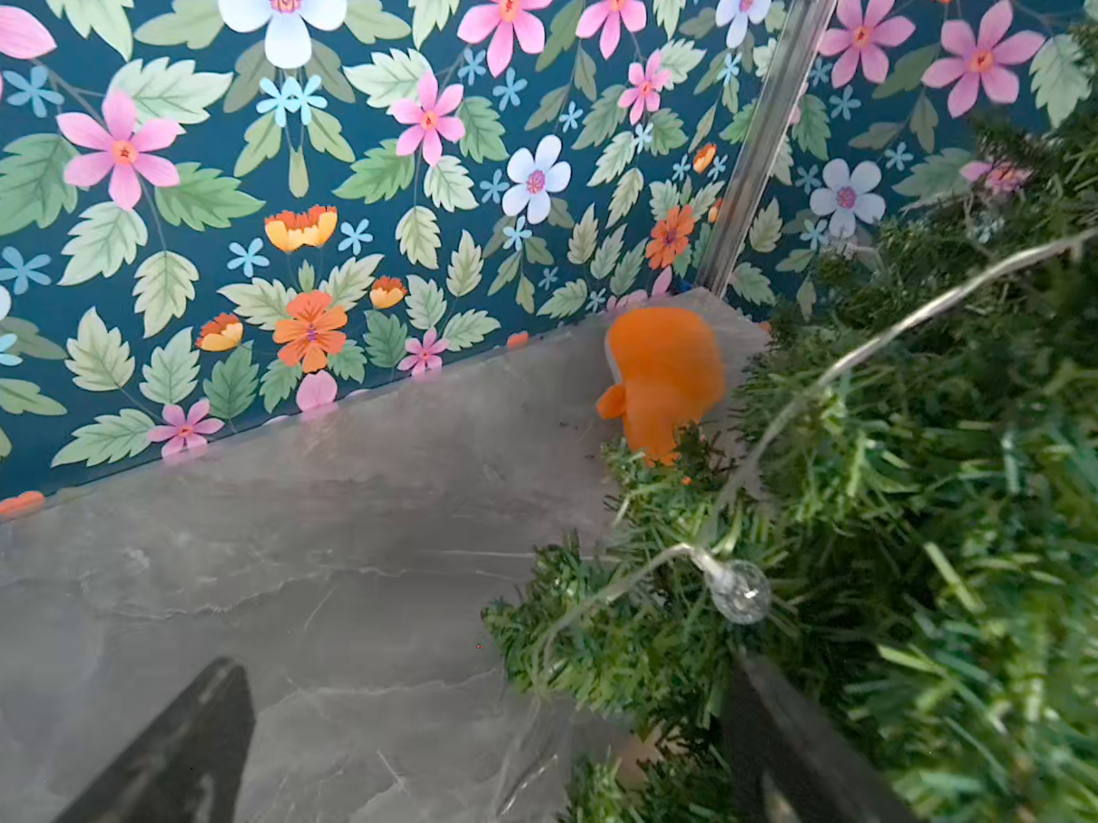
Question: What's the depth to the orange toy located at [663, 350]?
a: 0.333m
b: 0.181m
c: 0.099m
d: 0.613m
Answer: d

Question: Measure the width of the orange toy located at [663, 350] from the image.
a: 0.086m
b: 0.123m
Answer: b

